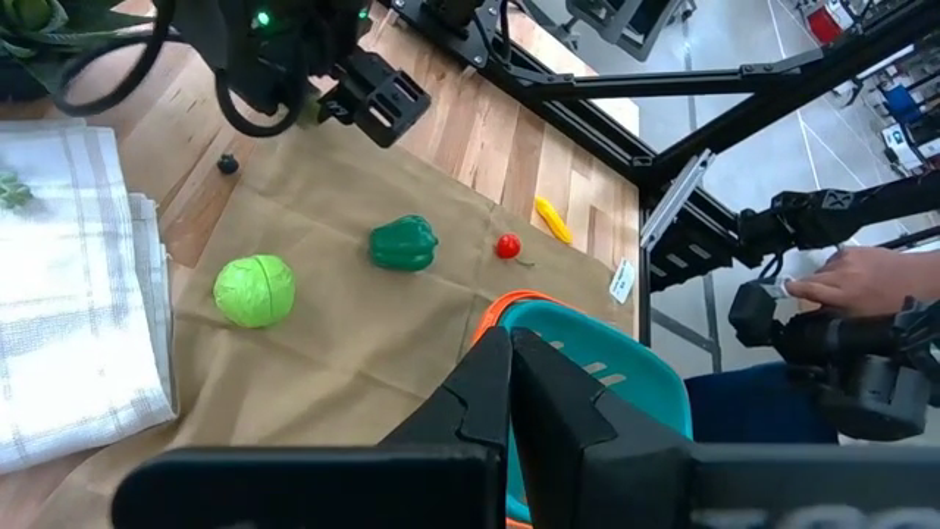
Input: Wider than 91 millimetres? I mean the green pepper near (403, 241). Write 1 for yes and 0 for no.
Output: 0
Input: What distance is the white towel near (82, 396) from the camera at? No need to be exact. Say it as you would aloud.
Output: two hundred fifty-four millimetres
